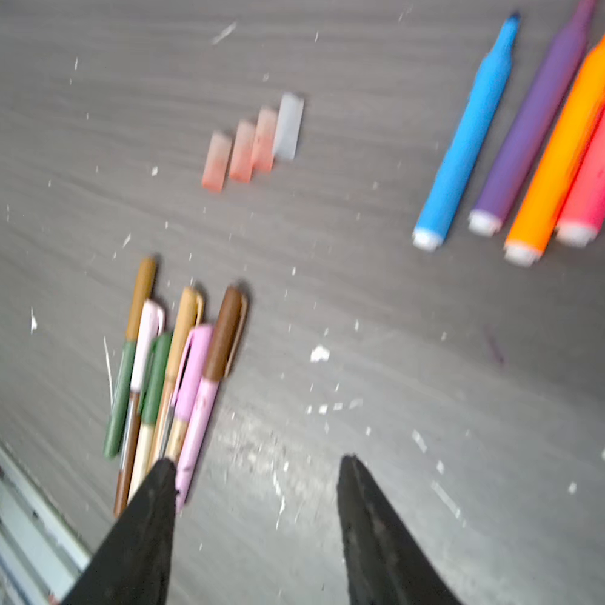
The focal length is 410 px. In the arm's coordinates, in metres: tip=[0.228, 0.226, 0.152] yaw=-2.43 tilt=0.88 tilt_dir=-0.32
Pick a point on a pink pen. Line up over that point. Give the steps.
Pink pen: at (198, 338)
Going straight down, the gripper lands at: (256, 477)
Error right in the picture ≈ -0.121 m
Error up in the picture ≈ 0.037 m
Picture right, in the arm's axes = (cos(yaw), sin(yaw)) = (cos(-2.43), sin(-2.43)) = (-0.757, -0.653)
Picture up, in the arm's axes = (-sin(yaw), cos(yaw)) = (0.653, -0.757)
Move = error right · picture right + error up · picture up = -0.121 · (-0.757, -0.653) + 0.037 · (0.653, -0.757) = (0.116, 0.051) m
Goal = tip + move = (0.228, 0.226) + (0.116, 0.051) = (0.344, 0.277) m
Distance to move = √(0.116² + 0.051²) = 0.127 m
Lined up before the move (within 0.02 m)? 0.127 ≥ 0.02, so no
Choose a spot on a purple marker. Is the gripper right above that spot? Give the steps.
Purple marker: at (570, 42)
Going straight down, the gripper lands at: (256, 477)
Error right in the picture ≈ 0.096 m
Error up in the picture ≈ 0.159 m
Picture right, in the arm's axes = (cos(yaw), sin(yaw)) = (cos(-2.43), sin(-2.43)) = (-0.757, -0.653)
Picture up, in the arm's axes = (-sin(yaw), cos(yaw)) = (0.653, -0.757)
Move = error right · picture right + error up · picture up = 0.096 · (-0.757, -0.653) + 0.159 · (0.653, -0.757) = (0.031, -0.183) m
Goal = tip + move = (0.228, 0.226) + (0.031, -0.183) = (0.259, 0.043) m
Distance to move = √(0.031² + (-0.183)²) = 0.186 m
Lined up (within 0.02 m)? 0.186 ≥ 0.02, so no
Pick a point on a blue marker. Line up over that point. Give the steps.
Blue marker: at (493, 73)
Going straight down, the gripper lands at: (256, 477)
Error right in the picture ≈ 0.064 m
Error up in the picture ≈ 0.155 m
Picture right, in the arm's axes = (cos(yaw), sin(yaw)) = (cos(-2.43), sin(-2.43)) = (-0.757, -0.653)
Picture up, in the arm's axes = (-sin(yaw), cos(yaw)) = (0.653, -0.757)
Move = error right · picture right + error up · picture up = 0.064 · (-0.757, -0.653) + 0.155 · (0.653, -0.757) = (0.053, -0.159) m
Goal = tip + move = (0.228, 0.226) + (0.053, -0.159) = (0.281, 0.067) m
Distance to move = √(0.053² + (-0.159)²) = 0.168 m
Lined up before the move (within 0.02 m)? 0.168 ≥ 0.02, so no
